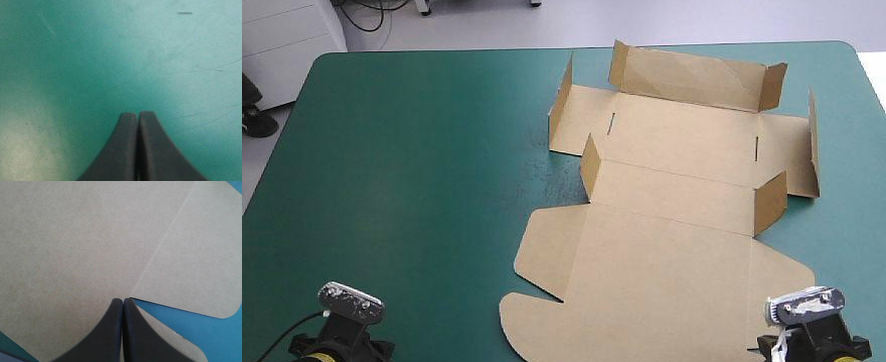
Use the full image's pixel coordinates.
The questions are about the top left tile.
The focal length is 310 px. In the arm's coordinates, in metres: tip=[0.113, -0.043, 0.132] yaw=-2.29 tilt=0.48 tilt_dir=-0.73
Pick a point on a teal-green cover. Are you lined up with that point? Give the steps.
Teal-green cover: at (125, 14)
Where the gripper would land: (138, 119)
Error right in the image ≈ -0.006 m
Error up in the image ≈ 0.065 m
Image right, in the arm's axes = (cos(yaw), sin(yaw)) = (cos(-2.29), sin(-2.29)) = (-0.659, -0.752)
Image up, in the arm's axes = (-sin(yaw), cos(yaw)) = (0.752, -0.659)
Move = error right × image right + error up × image up = -0.006 × (-0.659, -0.752) + 0.065 × (0.752, -0.659) = (0.053, -0.038) m
Goal = tip + move = (0.113, -0.043) + (0.053, -0.038) = (0.166, -0.081) m
Length of the move = √(0.053² + (-0.038)²) = 0.065 m
Lined up (within 0.02 m)? 0.065 ≥ 0.02, so no
